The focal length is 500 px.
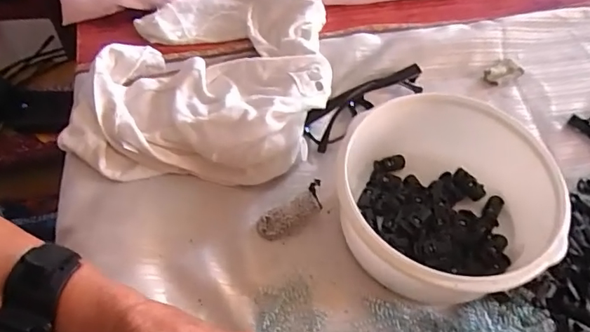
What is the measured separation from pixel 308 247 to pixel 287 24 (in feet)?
0.804

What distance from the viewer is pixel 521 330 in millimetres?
366

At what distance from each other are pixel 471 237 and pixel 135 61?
35.1 cm

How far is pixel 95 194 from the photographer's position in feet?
1.407

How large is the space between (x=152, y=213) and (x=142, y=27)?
0.761 ft

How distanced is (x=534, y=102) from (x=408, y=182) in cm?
18.1

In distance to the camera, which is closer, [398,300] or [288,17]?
[398,300]

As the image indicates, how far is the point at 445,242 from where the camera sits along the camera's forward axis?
384 millimetres

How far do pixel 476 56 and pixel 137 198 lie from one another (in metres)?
0.376

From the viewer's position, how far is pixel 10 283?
30.7 centimetres

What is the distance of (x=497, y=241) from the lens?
0.401 m

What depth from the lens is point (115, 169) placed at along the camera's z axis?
44.0 cm

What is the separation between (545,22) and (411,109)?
0.275 m

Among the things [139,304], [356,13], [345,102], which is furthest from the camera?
[356,13]

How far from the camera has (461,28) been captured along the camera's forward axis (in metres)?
0.559

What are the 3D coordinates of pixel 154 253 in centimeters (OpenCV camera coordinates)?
(-11.4, 7.1, 39.9)

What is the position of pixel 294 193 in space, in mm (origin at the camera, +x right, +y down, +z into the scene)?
(-1, 24, 435)

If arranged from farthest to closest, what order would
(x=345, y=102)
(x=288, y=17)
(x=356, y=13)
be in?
(x=356, y=13) → (x=288, y=17) → (x=345, y=102)

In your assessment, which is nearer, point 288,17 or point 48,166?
point 288,17

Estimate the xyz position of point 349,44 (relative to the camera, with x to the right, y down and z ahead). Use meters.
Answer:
(0.058, -0.131, 0.543)

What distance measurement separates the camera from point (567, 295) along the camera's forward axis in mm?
376

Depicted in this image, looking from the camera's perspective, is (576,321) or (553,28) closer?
(576,321)

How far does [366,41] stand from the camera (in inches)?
21.47
